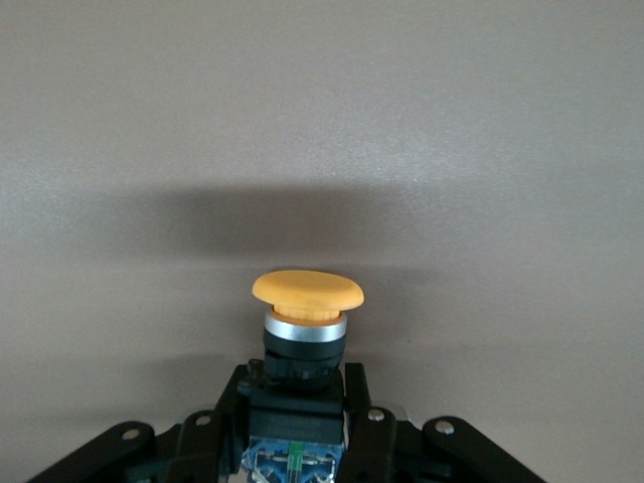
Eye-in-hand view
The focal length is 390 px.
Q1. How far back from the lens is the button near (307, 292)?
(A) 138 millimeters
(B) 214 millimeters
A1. A

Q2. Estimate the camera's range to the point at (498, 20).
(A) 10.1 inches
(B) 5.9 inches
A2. B

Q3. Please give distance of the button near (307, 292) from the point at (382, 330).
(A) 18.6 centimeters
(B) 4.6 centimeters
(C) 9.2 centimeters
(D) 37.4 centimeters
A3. B

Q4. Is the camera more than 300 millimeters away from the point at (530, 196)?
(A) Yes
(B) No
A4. B

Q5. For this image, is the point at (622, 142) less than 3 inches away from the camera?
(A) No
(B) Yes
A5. A

